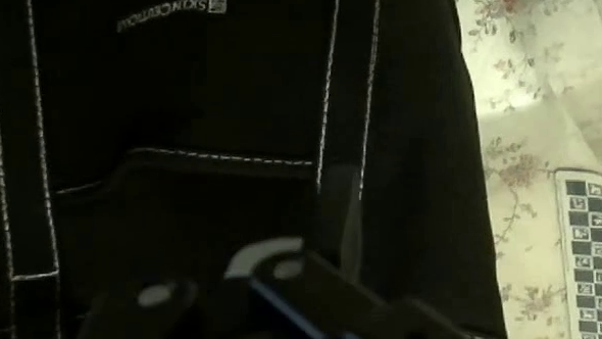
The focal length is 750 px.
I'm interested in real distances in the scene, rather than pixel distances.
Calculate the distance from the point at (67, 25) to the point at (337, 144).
The distance separating the point at (67, 25) and the point at (337, 144) is roughly 20.0 cm.
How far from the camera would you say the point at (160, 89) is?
In this image, the depth of the point at (160, 89) is roughly 43.9 cm.
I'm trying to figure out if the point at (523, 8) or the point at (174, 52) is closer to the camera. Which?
Comparing the point at (523, 8) and the point at (174, 52), the smaller distance from the camera belongs to the point at (174, 52).
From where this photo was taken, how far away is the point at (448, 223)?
The photo places the point at (448, 223) at a depth of 39.2 cm.
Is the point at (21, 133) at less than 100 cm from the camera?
Yep.
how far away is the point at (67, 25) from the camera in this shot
In camera coordinates, the point at (67, 25) has a depth of 49.7 cm.
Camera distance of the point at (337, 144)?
The point at (337, 144) is at a depth of 41.5 cm.
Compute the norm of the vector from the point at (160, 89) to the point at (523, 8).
The vector from the point at (160, 89) to the point at (523, 8) has a length of 30.2 cm.
